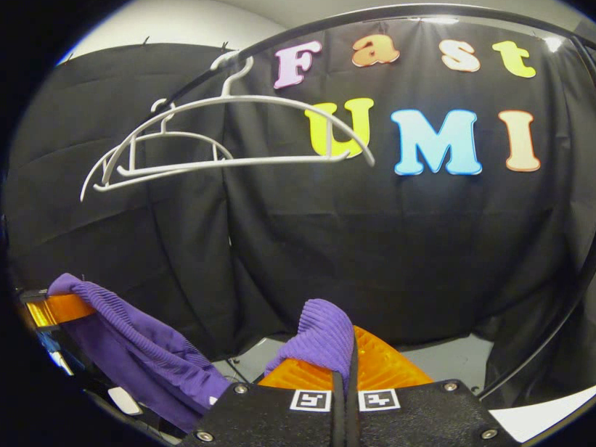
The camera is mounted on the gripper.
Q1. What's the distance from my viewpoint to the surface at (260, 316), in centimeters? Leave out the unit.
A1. 131.1

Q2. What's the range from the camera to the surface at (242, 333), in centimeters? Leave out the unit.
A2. 128.3

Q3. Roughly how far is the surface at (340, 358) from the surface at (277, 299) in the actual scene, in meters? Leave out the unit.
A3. 1.235

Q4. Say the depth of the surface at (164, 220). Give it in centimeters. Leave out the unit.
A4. 101.9

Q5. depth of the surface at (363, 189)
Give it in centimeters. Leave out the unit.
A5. 96.4

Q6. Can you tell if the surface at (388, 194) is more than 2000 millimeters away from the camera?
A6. nope

